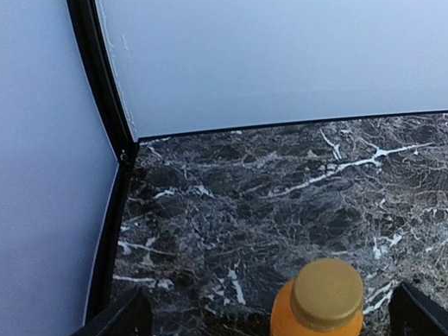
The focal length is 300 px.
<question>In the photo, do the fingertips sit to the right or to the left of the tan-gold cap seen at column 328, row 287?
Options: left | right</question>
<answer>left</answer>
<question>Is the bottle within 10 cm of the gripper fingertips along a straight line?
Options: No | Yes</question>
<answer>Yes</answer>
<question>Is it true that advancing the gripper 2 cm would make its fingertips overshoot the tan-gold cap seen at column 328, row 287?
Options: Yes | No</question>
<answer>No</answer>
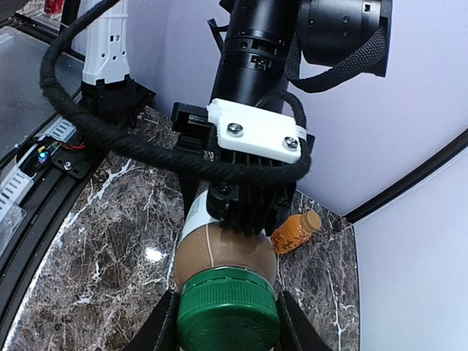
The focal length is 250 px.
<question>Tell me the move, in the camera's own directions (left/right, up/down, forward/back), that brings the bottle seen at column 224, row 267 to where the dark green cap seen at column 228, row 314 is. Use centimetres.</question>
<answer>Right: 0.1 cm; down: 1.0 cm; back: 1.8 cm</answer>
